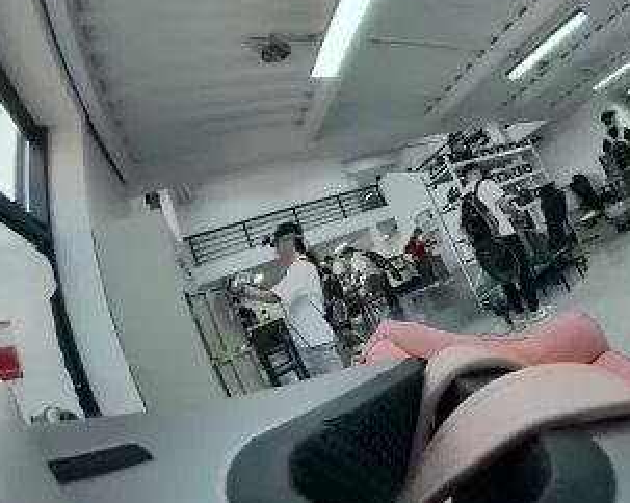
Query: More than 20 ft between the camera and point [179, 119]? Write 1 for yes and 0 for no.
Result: 0
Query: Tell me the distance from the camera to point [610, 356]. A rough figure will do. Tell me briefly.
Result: Point [610, 356] has a depth from the camera of 2 ft.
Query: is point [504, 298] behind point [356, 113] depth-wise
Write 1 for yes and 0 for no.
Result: 0
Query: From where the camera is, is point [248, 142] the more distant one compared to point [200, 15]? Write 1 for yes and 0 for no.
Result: 1
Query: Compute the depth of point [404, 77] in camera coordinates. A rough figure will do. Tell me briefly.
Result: The camera is separated from point [404, 77] by 11 ft.
